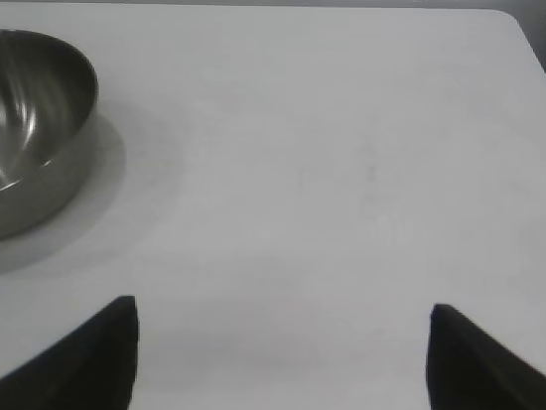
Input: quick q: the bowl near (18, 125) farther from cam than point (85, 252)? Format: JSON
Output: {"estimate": true}
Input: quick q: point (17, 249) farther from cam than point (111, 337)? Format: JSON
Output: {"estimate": true}
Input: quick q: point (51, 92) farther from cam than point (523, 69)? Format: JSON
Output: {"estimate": false}
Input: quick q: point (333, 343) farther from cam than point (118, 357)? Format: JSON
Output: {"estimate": true}
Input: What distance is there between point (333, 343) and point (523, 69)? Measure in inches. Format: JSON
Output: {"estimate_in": 16.6}
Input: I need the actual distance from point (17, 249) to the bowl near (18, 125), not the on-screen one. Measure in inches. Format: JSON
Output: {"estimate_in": 5.4}
